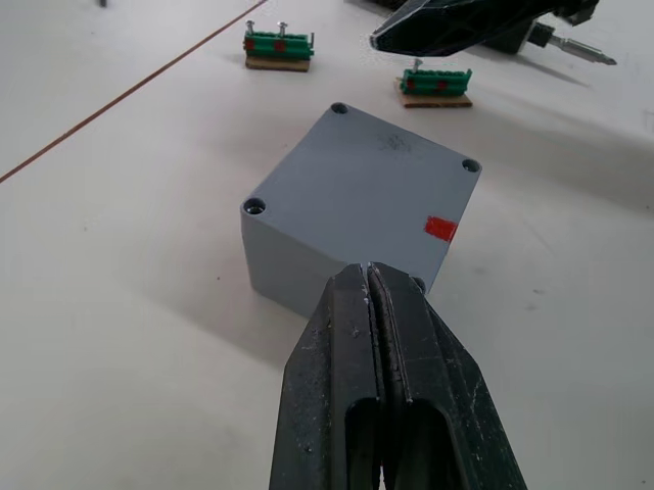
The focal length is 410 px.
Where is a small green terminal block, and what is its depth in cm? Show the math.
Position in the image: (419, 82)
Opposite edges: (401, 81), (467, 83)
Size in pixels = sqrt((467 - 401)**2 + (83 - 81)**2) = 66 px
True size ~ 4.6 cm
Depth = focal length * true size / size in pixels = 410 * 4.6 / 66 = 28.6 cm
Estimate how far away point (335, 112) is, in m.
0.18
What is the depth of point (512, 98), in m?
0.29
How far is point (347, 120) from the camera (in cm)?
17.4
